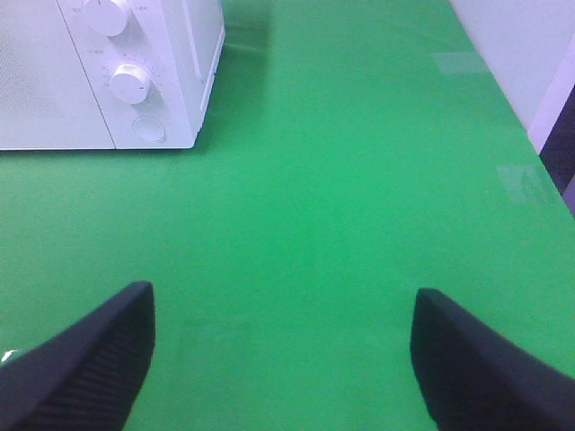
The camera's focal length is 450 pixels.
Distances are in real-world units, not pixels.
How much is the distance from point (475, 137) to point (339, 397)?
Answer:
Approx. 13.8 inches.
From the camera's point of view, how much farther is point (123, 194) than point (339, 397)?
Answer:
Approx. 5.9 inches.
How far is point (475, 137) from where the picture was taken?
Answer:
Approx. 21.2 inches.
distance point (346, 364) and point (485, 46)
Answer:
Approx. 20.1 inches.
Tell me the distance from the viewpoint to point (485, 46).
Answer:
Approx. 25.5 inches.
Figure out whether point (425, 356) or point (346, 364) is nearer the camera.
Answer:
Point (425, 356).
